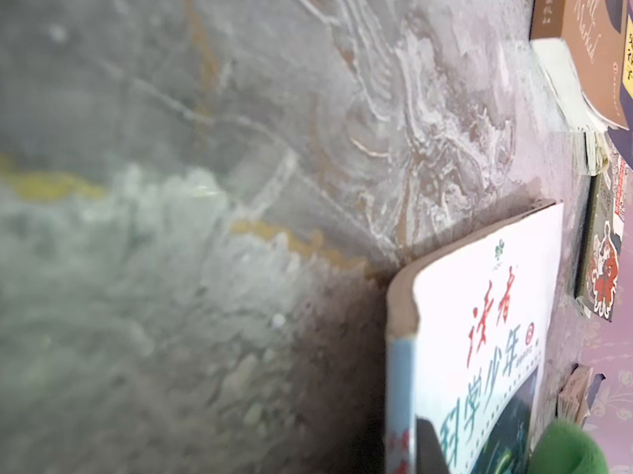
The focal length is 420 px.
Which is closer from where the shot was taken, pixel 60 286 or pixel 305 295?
pixel 60 286

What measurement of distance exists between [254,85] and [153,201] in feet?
0.066

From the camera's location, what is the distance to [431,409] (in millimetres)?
114

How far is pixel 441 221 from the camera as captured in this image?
0.375 ft

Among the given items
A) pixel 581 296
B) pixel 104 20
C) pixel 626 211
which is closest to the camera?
pixel 104 20

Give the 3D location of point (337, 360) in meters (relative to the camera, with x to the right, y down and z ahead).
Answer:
(0.005, 0.022, 0.085)

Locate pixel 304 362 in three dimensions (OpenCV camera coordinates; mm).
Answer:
(-1, 20, 77)

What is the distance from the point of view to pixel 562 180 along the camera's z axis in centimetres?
26.6

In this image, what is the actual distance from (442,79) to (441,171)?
0.076 feet

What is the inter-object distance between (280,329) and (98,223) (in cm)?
3.2

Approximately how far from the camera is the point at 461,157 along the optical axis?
12.0 centimetres

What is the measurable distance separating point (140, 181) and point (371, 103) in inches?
1.82

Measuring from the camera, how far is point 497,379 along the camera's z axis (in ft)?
0.544

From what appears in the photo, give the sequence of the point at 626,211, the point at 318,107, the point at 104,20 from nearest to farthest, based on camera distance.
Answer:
the point at 104,20 → the point at 318,107 → the point at 626,211

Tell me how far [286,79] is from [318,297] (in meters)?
0.035

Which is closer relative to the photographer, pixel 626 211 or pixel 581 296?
pixel 581 296

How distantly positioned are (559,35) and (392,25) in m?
0.114

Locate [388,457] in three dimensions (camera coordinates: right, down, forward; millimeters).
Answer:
(13, 36, 76)

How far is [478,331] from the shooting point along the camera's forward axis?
5.46 inches

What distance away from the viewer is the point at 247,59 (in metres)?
0.058

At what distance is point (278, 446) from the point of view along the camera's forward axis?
7.6 cm

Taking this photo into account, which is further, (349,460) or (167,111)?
(349,460)

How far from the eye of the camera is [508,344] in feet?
0.577
